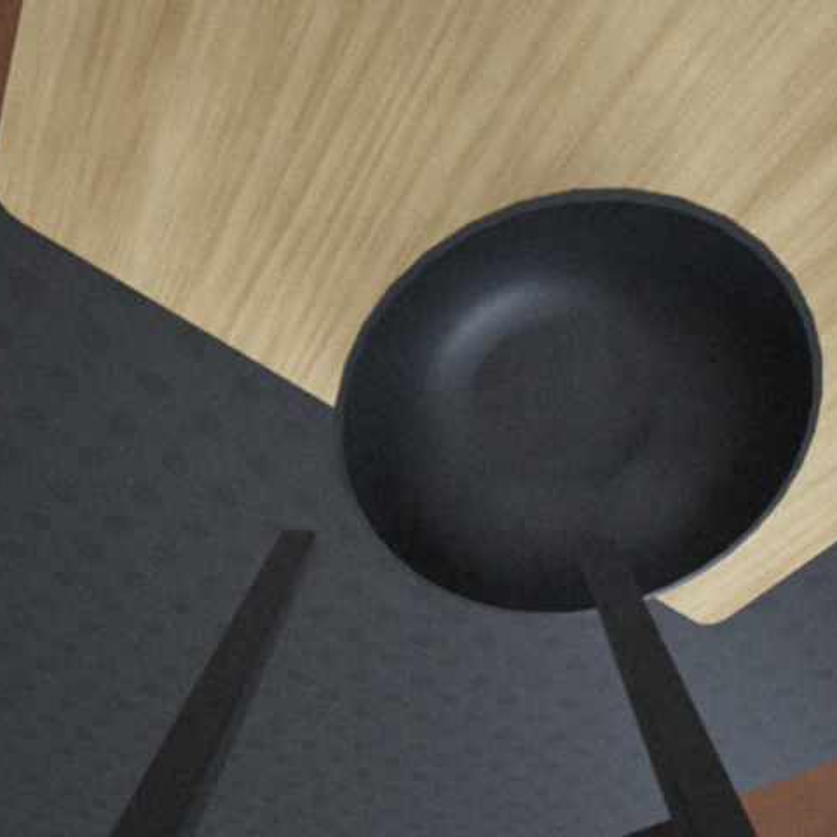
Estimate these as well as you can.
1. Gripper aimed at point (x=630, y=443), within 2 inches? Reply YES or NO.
NO
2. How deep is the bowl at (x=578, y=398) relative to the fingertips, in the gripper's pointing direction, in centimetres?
6.4 centimetres
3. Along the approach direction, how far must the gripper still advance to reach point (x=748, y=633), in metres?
0.074 metres
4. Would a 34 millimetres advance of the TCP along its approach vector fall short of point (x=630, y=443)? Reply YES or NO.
YES
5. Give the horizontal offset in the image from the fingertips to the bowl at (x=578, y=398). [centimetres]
right: 5.8 centimetres
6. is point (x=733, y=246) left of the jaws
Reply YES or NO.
NO
